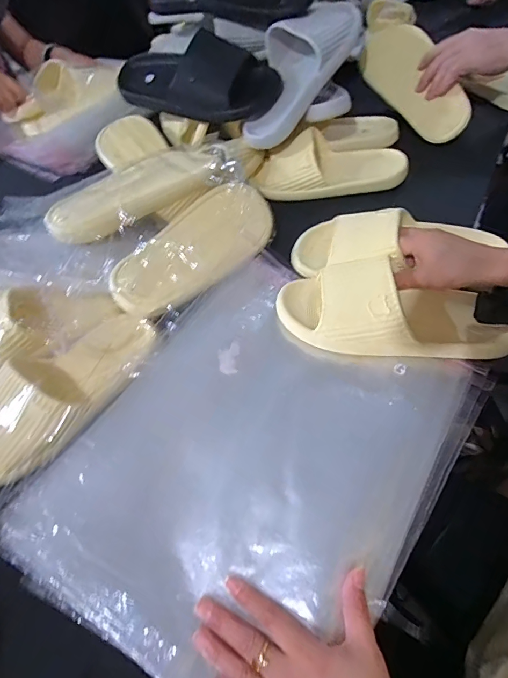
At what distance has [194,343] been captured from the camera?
1.434 feet

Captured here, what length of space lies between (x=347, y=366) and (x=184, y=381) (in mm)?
176

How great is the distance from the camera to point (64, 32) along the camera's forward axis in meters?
1.495

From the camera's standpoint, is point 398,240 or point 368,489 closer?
point 368,489

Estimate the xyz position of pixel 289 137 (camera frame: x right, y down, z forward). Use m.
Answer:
(0.058, -0.328, 0.631)

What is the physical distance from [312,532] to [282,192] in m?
0.485

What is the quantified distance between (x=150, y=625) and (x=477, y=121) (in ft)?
2.801

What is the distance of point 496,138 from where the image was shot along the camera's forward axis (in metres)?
0.682

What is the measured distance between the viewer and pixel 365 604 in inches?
11.92

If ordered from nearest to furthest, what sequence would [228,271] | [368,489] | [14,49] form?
1. [368,489]
2. [228,271]
3. [14,49]

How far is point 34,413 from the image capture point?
386 mm

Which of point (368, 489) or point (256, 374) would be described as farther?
point (256, 374)

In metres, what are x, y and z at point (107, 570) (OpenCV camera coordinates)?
(-0.120, 0.189, 0.317)

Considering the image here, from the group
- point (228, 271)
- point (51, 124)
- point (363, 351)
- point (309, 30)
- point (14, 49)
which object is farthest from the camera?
point (14, 49)

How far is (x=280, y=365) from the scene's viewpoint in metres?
0.432

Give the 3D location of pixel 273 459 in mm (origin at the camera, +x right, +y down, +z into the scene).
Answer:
(19, 116, 373)

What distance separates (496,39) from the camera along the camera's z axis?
0.580 meters

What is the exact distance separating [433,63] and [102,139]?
1.839ft

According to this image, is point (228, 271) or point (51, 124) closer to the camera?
point (228, 271)

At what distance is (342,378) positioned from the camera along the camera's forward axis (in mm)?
412

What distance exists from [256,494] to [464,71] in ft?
2.245

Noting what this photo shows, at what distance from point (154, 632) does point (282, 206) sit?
560mm

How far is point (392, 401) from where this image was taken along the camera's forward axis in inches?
15.43
